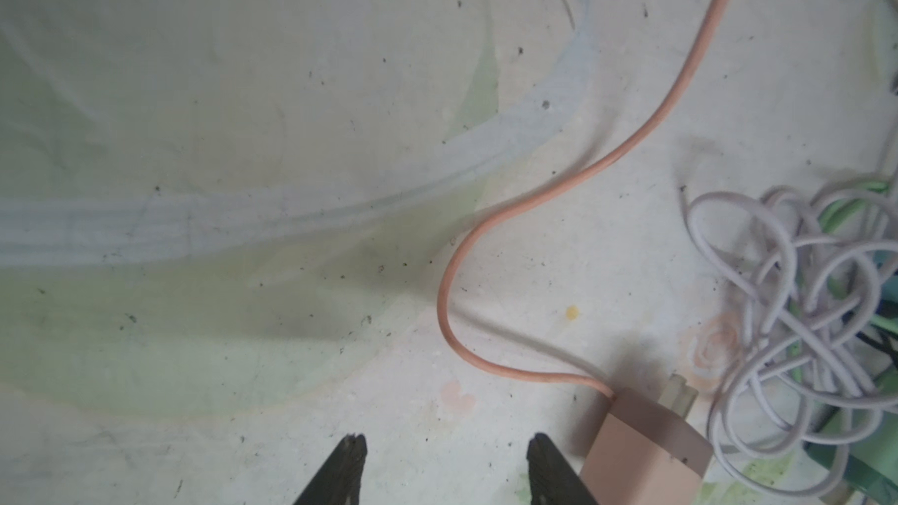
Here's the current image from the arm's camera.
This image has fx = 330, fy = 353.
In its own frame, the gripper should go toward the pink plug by 79 millimetres to the right and 38 millimetres down.
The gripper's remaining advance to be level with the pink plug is 19 millimetres.
